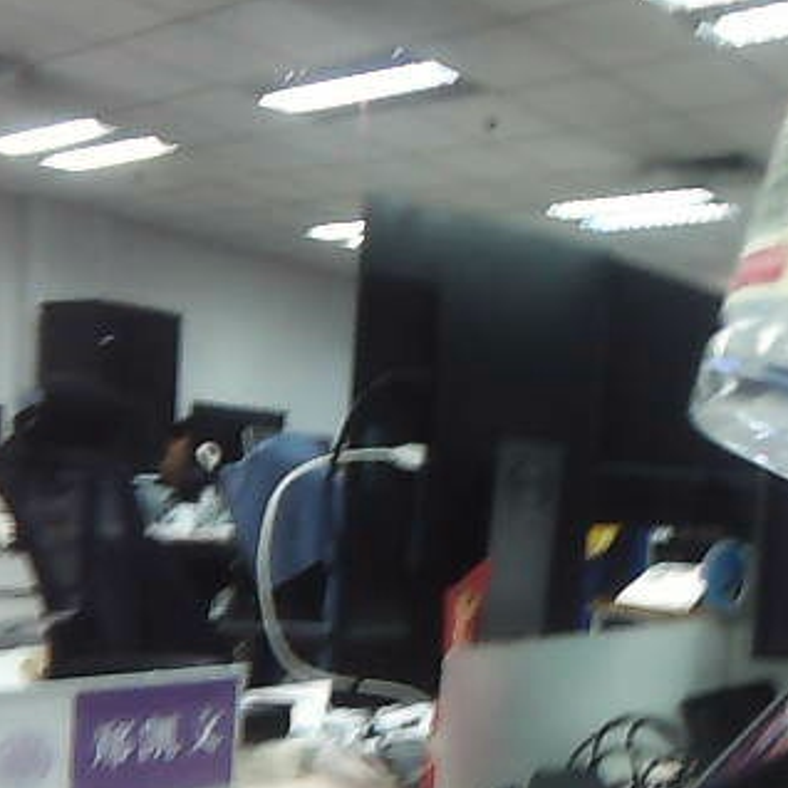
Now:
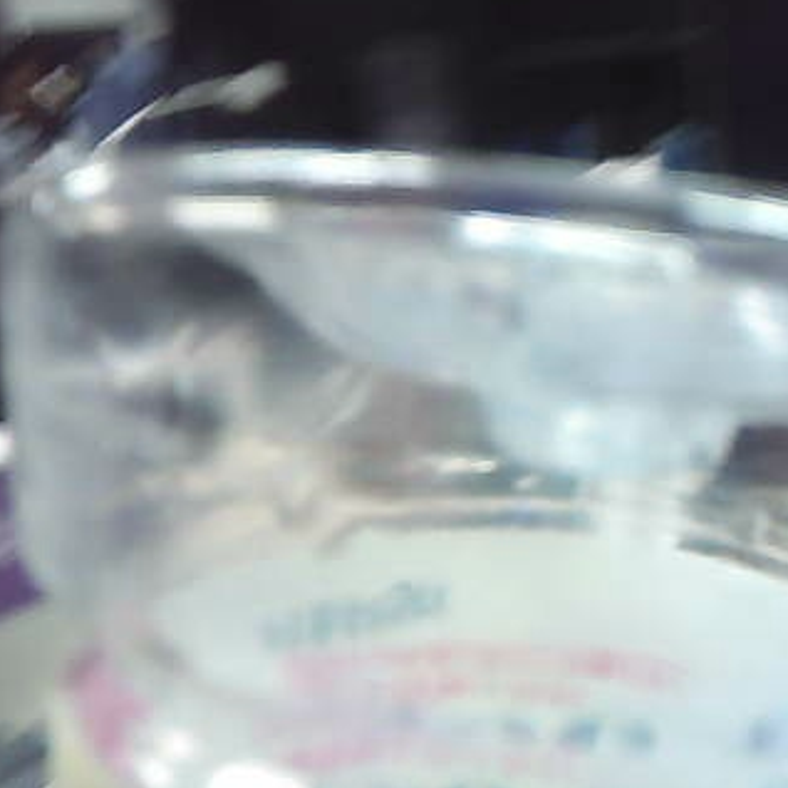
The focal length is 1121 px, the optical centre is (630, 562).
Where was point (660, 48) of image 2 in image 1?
[723, 487]
